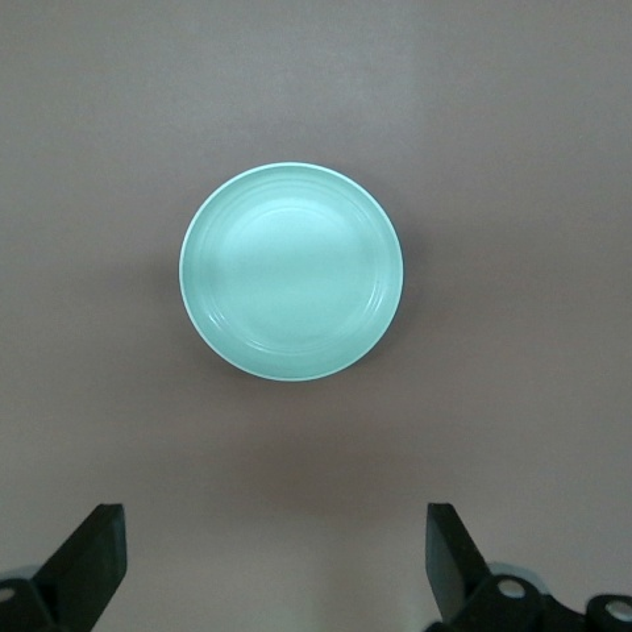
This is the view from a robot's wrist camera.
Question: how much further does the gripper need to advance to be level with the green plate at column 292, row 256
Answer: About 31.5 centimetres

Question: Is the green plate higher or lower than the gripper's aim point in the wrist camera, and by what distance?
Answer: Up: 9.5 centimetres

